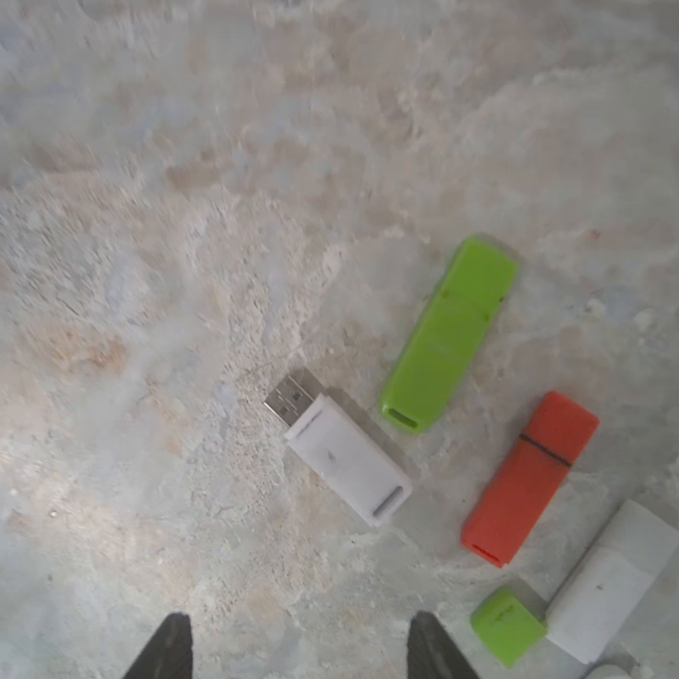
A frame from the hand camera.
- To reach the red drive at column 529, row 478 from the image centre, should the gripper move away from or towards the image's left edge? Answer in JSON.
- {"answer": "away from"}
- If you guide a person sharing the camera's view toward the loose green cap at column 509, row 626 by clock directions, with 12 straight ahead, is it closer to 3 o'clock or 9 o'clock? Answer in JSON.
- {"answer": "3 o'clock"}
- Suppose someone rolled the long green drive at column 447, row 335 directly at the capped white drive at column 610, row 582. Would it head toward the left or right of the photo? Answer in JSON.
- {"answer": "right"}
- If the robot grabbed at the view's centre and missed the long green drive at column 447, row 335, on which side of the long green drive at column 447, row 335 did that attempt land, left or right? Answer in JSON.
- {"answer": "left"}
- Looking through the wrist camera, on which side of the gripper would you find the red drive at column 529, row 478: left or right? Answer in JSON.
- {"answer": "right"}
